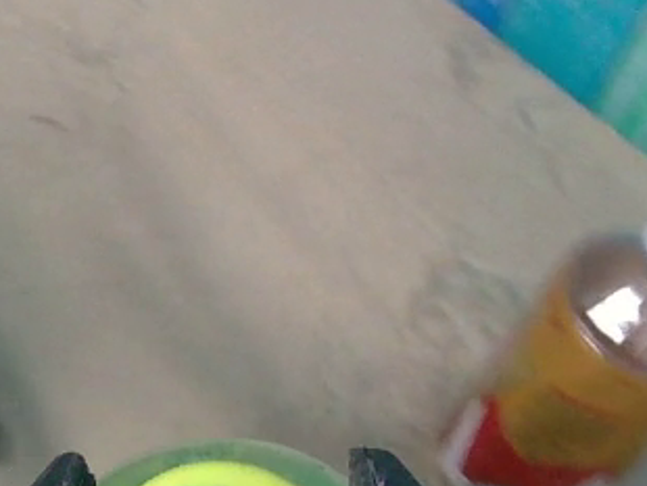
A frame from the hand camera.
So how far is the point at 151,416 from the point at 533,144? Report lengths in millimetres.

319

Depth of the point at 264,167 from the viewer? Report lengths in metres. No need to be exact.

0.51

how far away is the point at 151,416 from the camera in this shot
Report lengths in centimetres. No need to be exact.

39

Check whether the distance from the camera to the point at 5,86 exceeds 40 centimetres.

yes

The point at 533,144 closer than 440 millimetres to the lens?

no

